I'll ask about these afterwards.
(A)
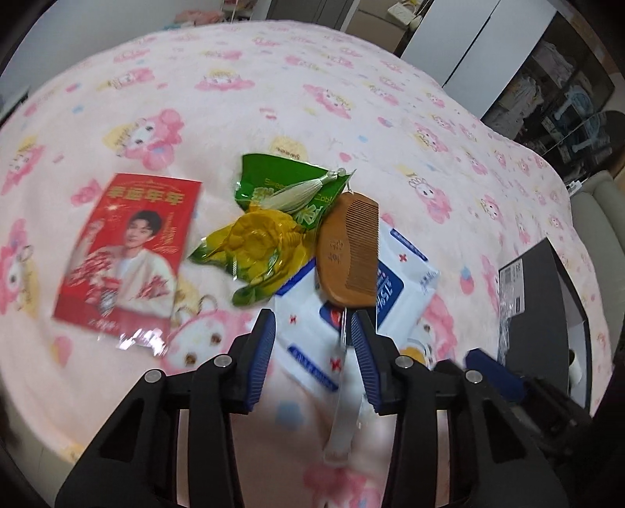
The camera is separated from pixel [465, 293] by 230 mm.
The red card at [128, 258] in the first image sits 125 mm from the camera.
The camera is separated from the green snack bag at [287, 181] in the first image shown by 195 mm.
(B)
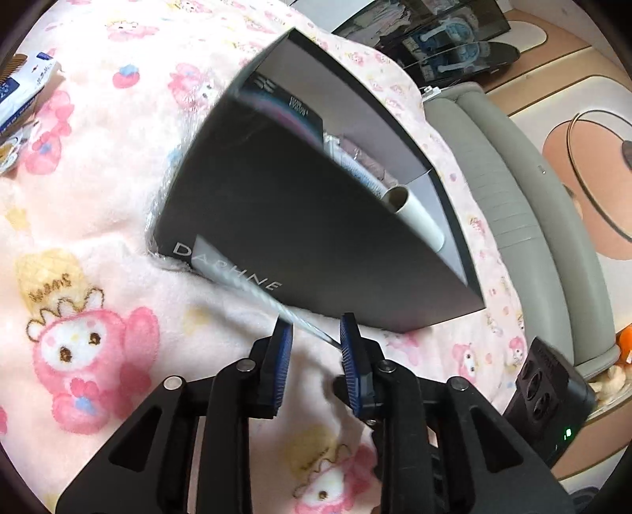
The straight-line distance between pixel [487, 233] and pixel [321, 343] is 515 mm.
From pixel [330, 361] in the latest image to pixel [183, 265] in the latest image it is 92 mm.
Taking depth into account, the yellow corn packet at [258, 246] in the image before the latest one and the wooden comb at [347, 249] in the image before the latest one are 67 mm apart.
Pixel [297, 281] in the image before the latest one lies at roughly 169 mm from the camera.
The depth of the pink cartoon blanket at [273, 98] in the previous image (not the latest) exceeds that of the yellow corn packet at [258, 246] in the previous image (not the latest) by 107 mm.
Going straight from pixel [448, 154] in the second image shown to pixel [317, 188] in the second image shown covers 621 mm.
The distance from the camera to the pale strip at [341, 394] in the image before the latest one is 142 mm.
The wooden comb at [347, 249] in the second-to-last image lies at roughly 181 mm from the camera.
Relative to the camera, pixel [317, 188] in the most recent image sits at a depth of 71 mm.
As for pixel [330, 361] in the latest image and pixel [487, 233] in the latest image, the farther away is pixel [487, 233] in the latest image.
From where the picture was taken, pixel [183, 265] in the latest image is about 101 mm away.
